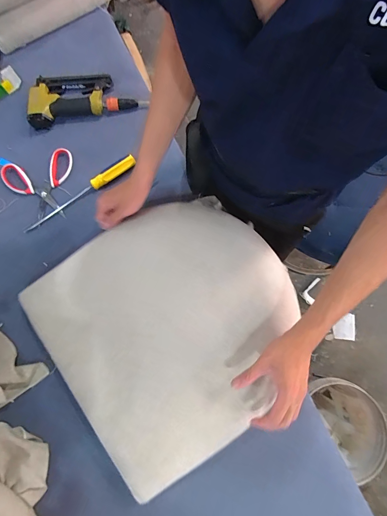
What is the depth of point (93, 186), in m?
0.660
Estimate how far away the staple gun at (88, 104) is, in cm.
71.4
